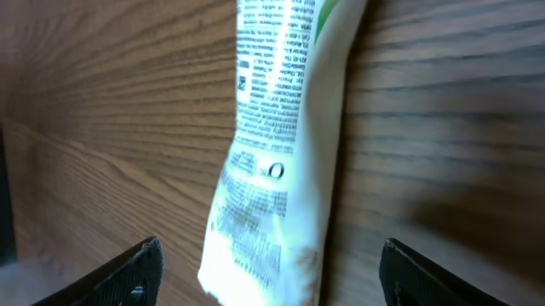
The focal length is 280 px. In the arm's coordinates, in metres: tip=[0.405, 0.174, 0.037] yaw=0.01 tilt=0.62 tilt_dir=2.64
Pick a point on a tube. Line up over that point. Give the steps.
Tube: pixel (278, 220)
Spot straight below the gripper: (295, 233)
Error right in the image ≈ -0.007 m
Error up in the image ≈ 0.004 m
Image right, in the arm's axes = (cos(yaw), sin(yaw)) = (cos(0.01), sin(0.01)) = (1.000, 0.010)
Image up, in the arm's axes = (-sin(yaw), cos(yaw)) = (-0.010, 1.000)
Move = error right × image right + error up × image up = -0.007 × (1.000, 0.010) + 0.004 × (-0.010, 1.000) = (-0.007, 0.004) m
Goal = tip + move = (0.405, 0.174) + (-0.007, 0.004) = (0.398, 0.178) m
Length of the move = √((-0.007)² + 0.004²) = 0.008 m
Lined up to begin with (within 0.02 m)? 0.008 < 0.02, so yes
